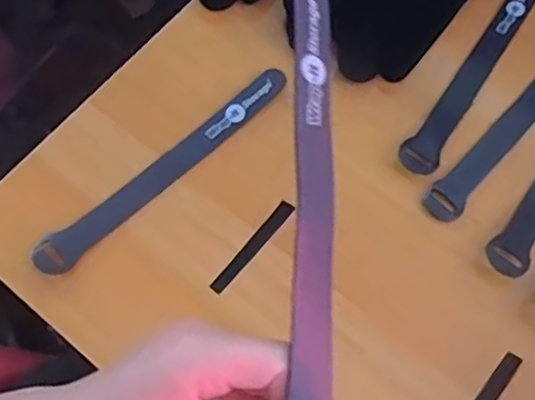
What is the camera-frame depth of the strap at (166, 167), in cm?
40.6
